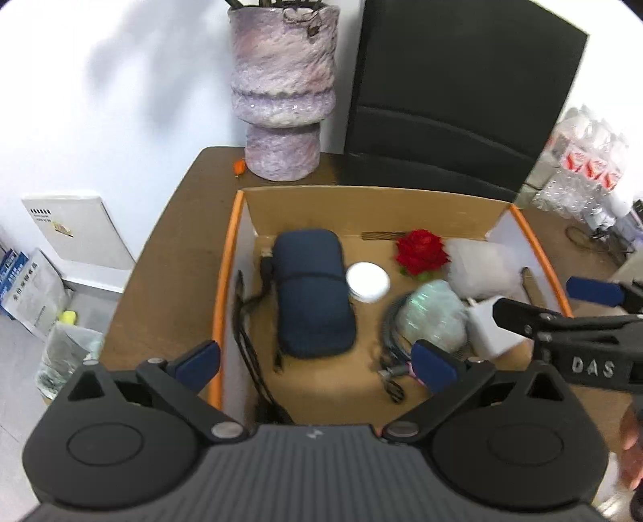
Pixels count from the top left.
Query: Along the viewing direction, how far away is point (398, 56) (cm)? Leave out the unit.
Result: 25.2
Query: What is the depth value of point (131, 219) (cm)? Leave out the unit.
Result: 66.6
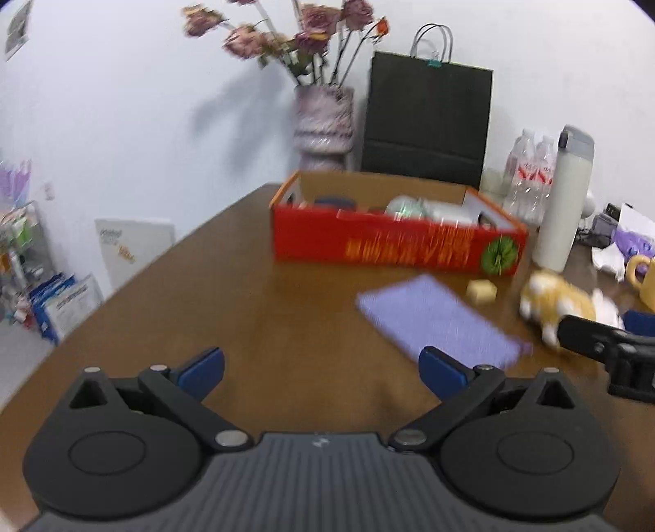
Query: Along the viewing direction, how far away is point (306, 13) (cm)? Leave out the unit.
Result: 38.4
Query: What is the depth value of point (297, 462) (cm)? Leave out the unit.
Result: 5.1
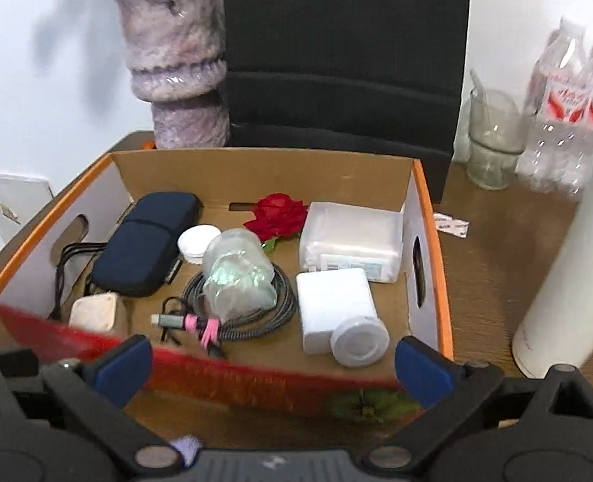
Query: Along the viewing direction, how far away is point (197, 326) (cm)? Leave out the unit.
Result: 28.7
Query: What is the depth value of point (460, 79) (cm)? Leave out the unit.
Result: 33.7
